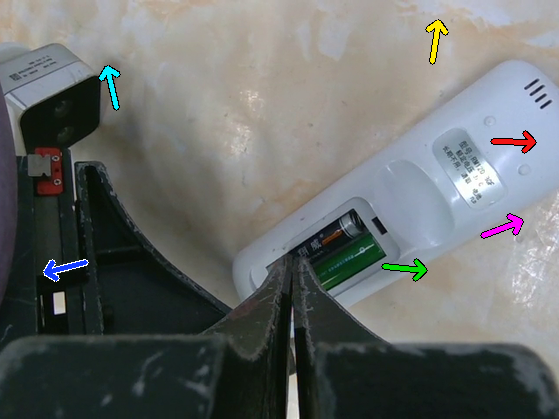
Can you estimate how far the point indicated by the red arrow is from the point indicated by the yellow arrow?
~55 mm.
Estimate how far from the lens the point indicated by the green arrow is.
~150 mm.
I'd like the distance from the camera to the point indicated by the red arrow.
~117 mm.
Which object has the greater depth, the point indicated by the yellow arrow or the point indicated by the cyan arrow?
The point indicated by the cyan arrow.
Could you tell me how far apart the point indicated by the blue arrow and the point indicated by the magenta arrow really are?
~164 mm.
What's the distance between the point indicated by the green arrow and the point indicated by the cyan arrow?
~179 mm.
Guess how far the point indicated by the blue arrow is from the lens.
~123 mm.
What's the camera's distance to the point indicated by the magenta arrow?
~134 mm.
